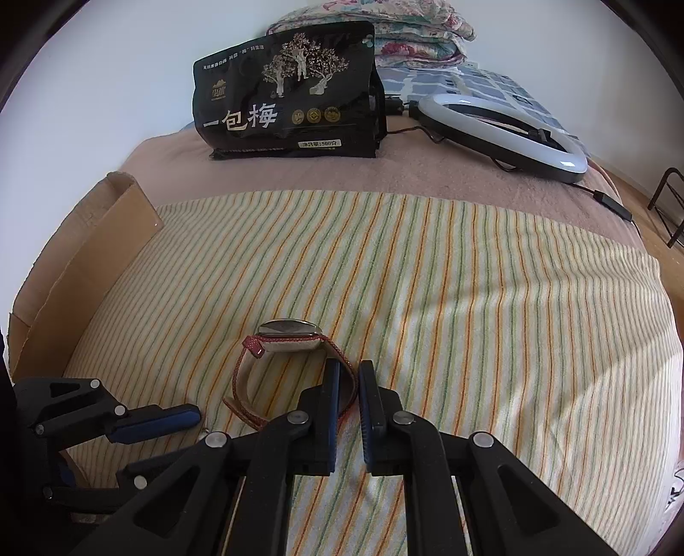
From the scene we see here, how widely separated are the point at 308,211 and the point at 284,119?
0.423 ft

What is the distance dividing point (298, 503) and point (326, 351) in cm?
8.1

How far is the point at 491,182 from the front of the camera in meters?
0.205

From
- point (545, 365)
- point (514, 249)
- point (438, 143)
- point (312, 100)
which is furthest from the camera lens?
point (438, 143)

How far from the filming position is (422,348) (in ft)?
0.426

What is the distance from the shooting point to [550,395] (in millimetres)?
104

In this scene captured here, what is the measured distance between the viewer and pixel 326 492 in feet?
0.321

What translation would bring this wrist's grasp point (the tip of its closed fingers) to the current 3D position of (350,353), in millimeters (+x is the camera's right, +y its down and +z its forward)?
(2, -8, 4)

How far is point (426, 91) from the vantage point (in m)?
0.446

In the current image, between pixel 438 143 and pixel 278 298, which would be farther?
pixel 438 143

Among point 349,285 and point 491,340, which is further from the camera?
point 349,285

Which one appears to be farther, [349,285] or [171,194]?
[171,194]

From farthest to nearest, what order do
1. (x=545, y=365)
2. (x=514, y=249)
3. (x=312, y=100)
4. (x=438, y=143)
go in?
(x=438, y=143) > (x=312, y=100) > (x=514, y=249) > (x=545, y=365)

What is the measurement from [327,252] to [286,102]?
18.5cm

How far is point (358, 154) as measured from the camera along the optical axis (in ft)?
0.795

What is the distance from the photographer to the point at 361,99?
0.625 feet

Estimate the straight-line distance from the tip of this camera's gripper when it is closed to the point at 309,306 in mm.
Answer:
44

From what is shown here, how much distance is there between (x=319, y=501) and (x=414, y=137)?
0.342 m

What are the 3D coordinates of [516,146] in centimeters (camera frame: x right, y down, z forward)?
(17.3, -15.1, 18.9)

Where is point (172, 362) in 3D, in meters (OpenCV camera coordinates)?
(-0.111, 0.042, 0.141)

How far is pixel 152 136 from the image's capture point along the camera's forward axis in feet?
1.520

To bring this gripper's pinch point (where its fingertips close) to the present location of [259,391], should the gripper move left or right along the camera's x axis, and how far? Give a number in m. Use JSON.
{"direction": "left", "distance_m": 0.045}

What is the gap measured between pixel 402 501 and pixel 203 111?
1.352 feet

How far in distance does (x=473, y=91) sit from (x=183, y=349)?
772 mm

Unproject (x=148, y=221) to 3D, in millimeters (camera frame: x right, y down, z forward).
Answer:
(-199, -78, 205)

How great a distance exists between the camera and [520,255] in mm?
152

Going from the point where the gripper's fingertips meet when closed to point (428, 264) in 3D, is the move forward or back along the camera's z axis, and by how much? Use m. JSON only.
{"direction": "forward", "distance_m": 0.027}
